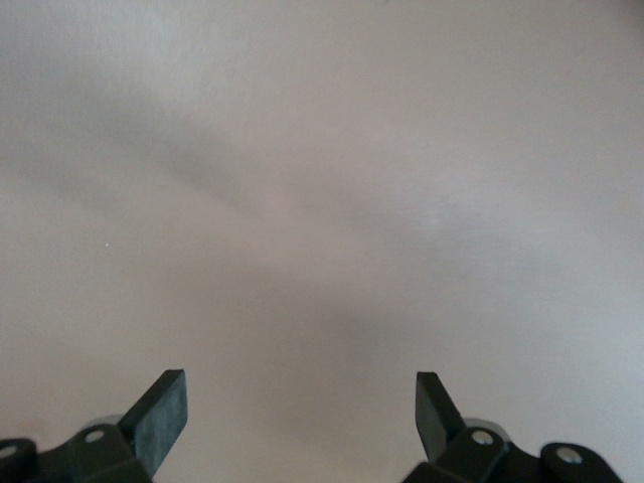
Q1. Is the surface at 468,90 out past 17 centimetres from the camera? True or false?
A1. True.

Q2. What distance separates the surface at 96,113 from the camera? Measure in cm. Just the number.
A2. 26.0

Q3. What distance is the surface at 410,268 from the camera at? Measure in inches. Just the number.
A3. 12.6

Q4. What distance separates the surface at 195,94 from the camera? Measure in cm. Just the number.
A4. 26.3

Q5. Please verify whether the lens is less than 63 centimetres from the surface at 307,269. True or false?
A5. True.

